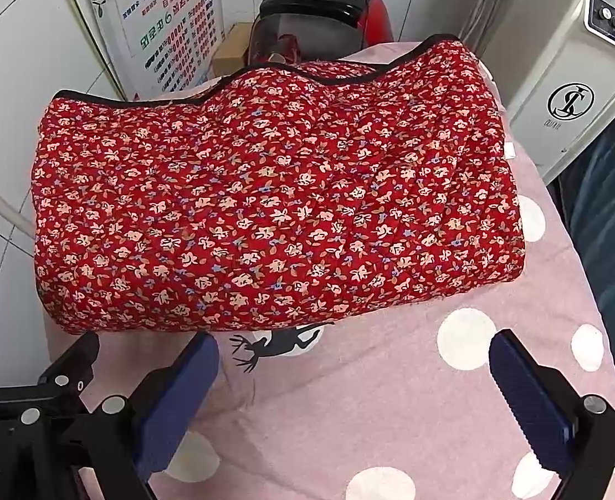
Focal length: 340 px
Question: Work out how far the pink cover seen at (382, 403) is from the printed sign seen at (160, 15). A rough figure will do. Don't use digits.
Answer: thirty-six inches

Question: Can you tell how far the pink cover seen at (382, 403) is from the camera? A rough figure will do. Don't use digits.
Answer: twelve inches

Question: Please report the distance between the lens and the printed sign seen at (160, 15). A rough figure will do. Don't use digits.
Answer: twenty-five inches

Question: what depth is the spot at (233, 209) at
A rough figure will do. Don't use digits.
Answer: ten inches

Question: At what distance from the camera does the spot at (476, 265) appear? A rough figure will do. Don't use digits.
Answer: eleven inches

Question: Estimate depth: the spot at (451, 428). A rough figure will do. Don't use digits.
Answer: eleven inches

